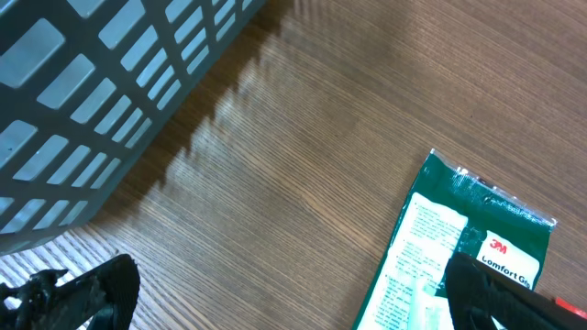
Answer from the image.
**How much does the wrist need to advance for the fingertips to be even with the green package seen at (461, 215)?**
14.7 cm

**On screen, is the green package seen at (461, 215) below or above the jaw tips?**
above

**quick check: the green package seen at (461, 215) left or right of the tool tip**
right

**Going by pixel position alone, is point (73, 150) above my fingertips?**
yes

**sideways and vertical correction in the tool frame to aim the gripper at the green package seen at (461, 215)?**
right: 15.0 cm, then down: 8.5 cm

